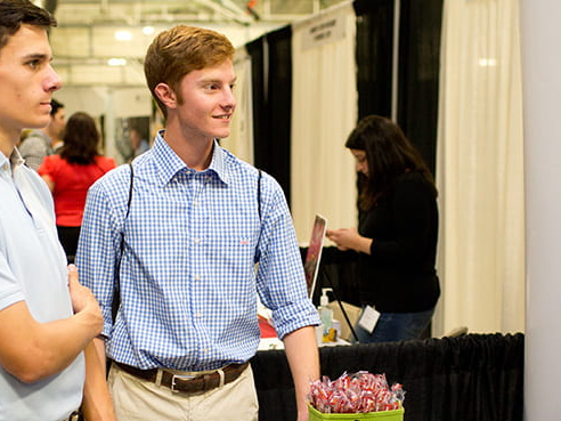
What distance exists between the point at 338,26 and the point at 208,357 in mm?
4840

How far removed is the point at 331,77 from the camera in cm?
645

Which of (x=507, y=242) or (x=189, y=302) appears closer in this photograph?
(x=189, y=302)

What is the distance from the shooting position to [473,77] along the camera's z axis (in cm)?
421

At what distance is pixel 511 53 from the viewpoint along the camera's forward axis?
13.1ft

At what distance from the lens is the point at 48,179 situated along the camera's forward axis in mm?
5324

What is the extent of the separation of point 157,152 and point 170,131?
6cm

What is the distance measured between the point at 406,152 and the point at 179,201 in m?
1.92

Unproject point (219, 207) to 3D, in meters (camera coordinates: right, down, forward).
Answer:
(-0.14, -0.01, 1.77)

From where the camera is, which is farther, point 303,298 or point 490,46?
point 490,46

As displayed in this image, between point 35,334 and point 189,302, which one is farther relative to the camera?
point 189,302

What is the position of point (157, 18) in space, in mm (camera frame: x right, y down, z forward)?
(-1995, -3120, 12804)

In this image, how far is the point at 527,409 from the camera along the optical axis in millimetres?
2446

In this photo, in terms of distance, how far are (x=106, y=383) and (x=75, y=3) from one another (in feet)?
39.1

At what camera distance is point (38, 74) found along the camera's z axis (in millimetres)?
1419

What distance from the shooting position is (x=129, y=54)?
14.1 m

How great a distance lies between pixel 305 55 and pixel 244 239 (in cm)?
549

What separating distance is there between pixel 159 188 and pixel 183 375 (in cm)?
42

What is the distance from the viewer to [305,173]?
7259 millimetres

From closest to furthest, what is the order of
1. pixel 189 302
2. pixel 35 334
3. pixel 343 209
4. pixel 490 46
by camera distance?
pixel 35 334 → pixel 189 302 → pixel 490 46 → pixel 343 209

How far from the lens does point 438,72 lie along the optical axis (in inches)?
177

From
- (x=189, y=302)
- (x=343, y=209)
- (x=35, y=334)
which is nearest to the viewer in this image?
(x=35, y=334)

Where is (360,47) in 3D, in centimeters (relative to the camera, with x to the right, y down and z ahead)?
(58, -117, 560)
